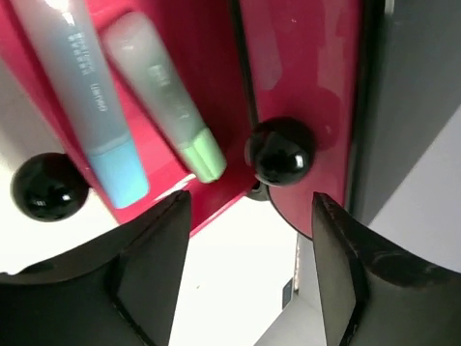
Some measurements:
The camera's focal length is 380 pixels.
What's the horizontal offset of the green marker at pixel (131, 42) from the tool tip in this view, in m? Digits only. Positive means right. -0.056
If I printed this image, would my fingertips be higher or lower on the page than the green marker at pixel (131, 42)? lower
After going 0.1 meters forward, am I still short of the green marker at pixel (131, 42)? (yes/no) no
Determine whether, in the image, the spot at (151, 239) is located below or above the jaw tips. below
